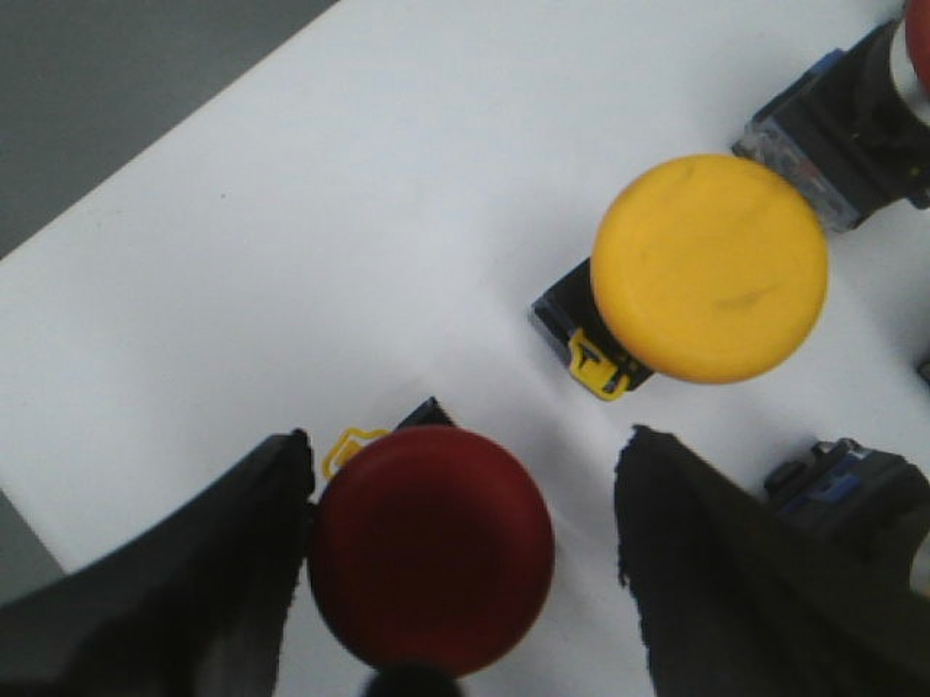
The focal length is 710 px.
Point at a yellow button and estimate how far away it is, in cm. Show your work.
Pixel: (708, 260)
Edges: (592, 269), (827, 269)
Size in the image = 827 - 592 = 235 px
Physical size ≈ 3.8 cm
Distance = focal length * physical size / size in the image = 710 * 3.8 / 235 = 11.5 cm
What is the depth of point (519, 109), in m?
0.195
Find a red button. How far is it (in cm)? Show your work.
Pixel: (433, 548)
Edges: (313, 535), (552, 562)
Size in the image = sqrt((552 - 313)^2 + (562 - 535)^2) = 241 px
Physical size ≈ 3.8 cm
Distance = focal length * physical size / size in the image = 710 * 3.8 / 241 = 11.2 cm
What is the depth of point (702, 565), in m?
0.093
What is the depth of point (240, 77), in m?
0.194
